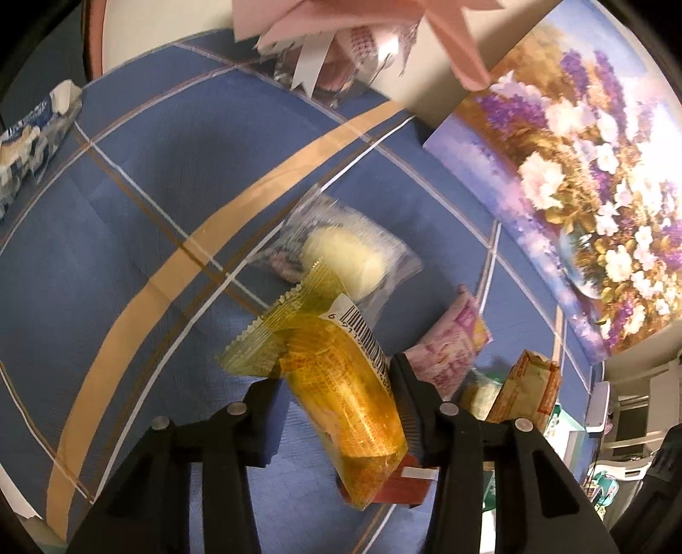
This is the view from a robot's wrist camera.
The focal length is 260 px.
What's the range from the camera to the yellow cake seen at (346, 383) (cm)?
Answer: Around 9.4 cm
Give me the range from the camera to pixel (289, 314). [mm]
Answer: Around 109 mm
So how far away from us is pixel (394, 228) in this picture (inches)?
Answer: Around 9.4 in
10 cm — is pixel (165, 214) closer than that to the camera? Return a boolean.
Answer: False
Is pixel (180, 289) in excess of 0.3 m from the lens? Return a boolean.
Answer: False
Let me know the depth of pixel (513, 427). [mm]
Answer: Around 62 mm
